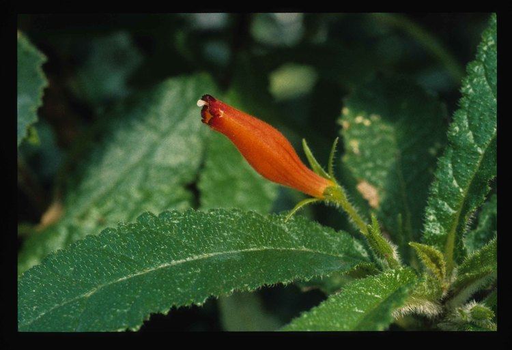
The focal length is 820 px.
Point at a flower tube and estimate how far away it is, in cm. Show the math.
Pixel: (263, 147)
Edges: (198, 100), (323, 194)
Apparent span = √((323 - 198)² + (194 - 100)²) = 156 px
Physical span ≈ 2.9 cm
Distance from the camera = focal length × physical span / apparent span = 820 × 2.9 / 156 = 15.2 cm
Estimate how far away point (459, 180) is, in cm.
15.2
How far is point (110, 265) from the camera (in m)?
0.142
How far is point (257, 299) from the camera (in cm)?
22.7
